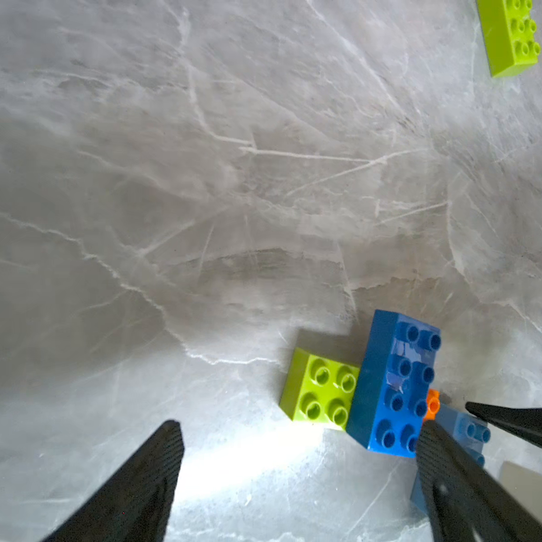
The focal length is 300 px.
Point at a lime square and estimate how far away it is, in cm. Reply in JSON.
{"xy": [320, 389], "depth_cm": 15.7}
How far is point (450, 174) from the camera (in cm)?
22.7
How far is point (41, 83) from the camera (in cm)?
12.7
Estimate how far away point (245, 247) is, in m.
0.161
